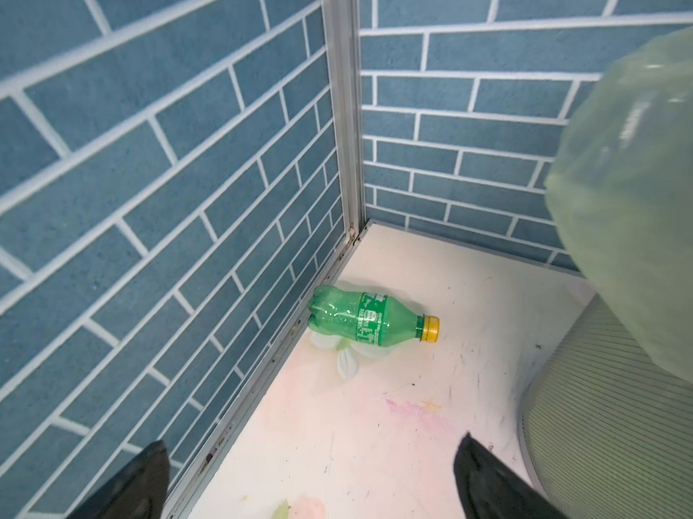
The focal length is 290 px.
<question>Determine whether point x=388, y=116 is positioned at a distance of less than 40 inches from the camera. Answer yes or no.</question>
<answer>yes</answer>
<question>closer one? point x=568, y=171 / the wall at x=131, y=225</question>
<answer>point x=568, y=171</answer>
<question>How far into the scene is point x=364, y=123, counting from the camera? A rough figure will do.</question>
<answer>roughly 48 centimetres</answer>
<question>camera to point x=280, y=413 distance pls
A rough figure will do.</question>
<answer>roughly 34 centimetres</answer>
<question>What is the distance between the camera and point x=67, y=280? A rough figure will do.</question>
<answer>roughly 18 centimetres</answer>
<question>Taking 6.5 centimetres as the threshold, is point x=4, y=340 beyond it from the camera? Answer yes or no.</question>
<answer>yes</answer>
